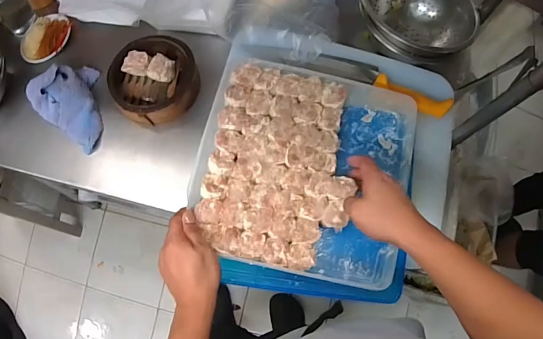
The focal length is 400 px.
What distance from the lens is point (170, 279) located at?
48.5 cm

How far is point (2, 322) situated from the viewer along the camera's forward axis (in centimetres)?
126.5

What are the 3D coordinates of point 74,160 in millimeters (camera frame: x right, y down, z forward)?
(-344, -24, 640)

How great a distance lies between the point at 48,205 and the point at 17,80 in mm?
543

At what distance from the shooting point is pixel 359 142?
1.987 ft

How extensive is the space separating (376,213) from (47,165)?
54.7 centimetres

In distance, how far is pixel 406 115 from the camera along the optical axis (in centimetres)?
60.4

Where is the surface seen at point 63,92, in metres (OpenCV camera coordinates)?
(-0.350, -0.139, 0.605)

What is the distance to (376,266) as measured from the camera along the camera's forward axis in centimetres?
55.5

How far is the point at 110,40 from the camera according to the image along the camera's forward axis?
685 mm

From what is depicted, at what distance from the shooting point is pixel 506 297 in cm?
34.5

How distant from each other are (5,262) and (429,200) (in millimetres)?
1577

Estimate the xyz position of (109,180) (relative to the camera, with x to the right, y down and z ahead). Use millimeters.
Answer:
(-267, 13, 624)

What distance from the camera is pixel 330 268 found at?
21.94 inches

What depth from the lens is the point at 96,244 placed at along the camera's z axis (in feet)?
4.589

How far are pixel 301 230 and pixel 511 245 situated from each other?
3.024ft

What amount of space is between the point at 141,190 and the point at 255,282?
0.780 feet

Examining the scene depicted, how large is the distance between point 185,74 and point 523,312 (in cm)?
57.1
